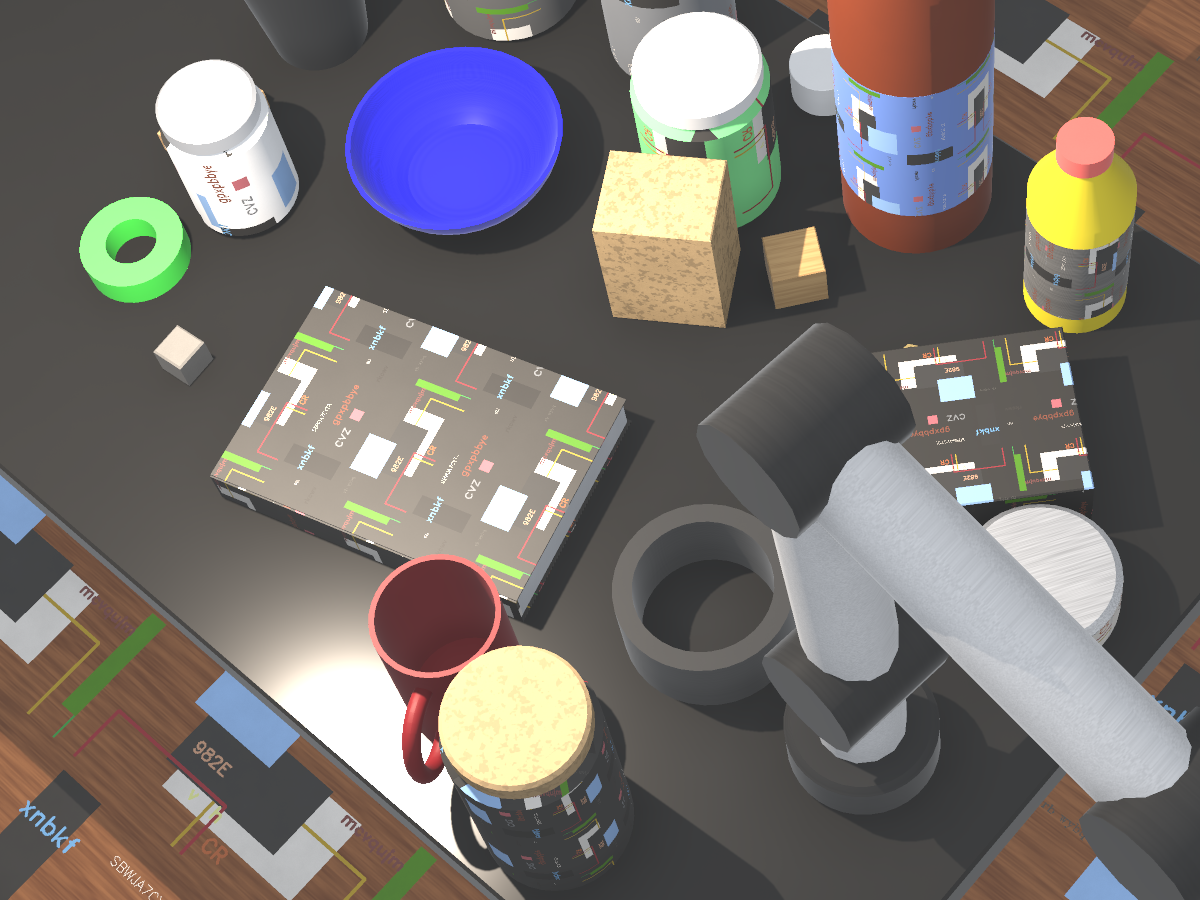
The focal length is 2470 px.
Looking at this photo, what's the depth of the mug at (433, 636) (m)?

1.34 m

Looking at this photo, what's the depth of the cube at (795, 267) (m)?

1.41 m

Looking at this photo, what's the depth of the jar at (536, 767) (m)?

1.16 m

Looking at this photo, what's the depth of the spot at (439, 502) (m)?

1.38 m

